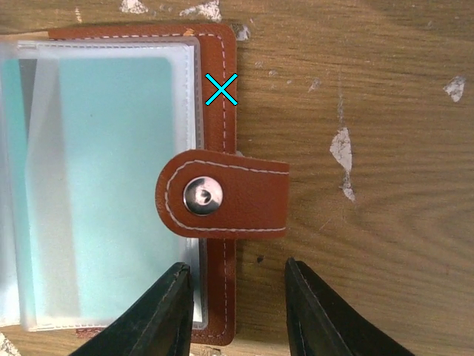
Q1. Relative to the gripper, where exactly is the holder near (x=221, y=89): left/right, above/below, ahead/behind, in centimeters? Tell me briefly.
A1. It needs 1 cm left, 6 cm up and 2 cm forward.

